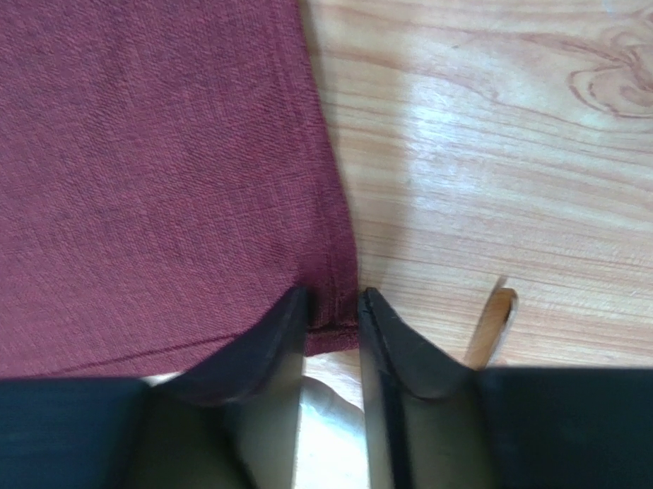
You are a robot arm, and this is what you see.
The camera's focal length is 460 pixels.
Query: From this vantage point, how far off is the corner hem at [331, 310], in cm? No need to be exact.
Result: 15
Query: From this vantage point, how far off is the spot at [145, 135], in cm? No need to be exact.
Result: 13
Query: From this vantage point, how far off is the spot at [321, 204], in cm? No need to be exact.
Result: 14
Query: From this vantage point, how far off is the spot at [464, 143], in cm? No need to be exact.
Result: 13
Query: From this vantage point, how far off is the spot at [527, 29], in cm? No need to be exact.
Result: 11
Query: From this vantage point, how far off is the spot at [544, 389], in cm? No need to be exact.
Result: 3
